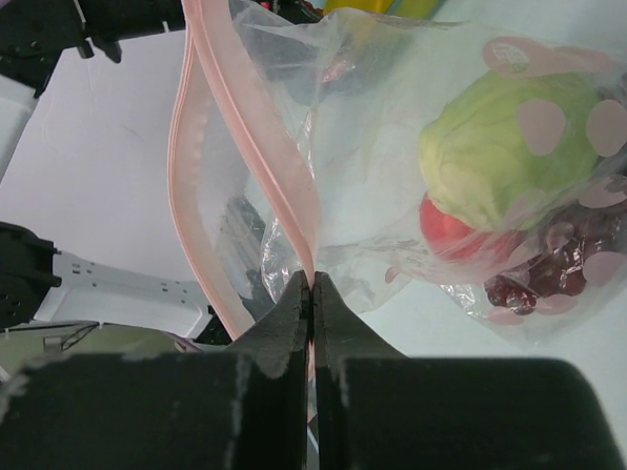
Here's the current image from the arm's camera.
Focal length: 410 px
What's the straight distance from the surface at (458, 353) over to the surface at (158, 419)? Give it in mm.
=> 406 millimeters
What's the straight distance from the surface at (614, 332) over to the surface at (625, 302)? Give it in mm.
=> 23 millimeters
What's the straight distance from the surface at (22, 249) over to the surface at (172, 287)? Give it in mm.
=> 174 millimeters
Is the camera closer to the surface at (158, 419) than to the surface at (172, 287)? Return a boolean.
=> True
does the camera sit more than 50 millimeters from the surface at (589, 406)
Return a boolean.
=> False
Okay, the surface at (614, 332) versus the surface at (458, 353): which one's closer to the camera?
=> I'd say the surface at (614, 332).
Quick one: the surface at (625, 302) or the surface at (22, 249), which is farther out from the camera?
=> The surface at (22, 249) is farther.
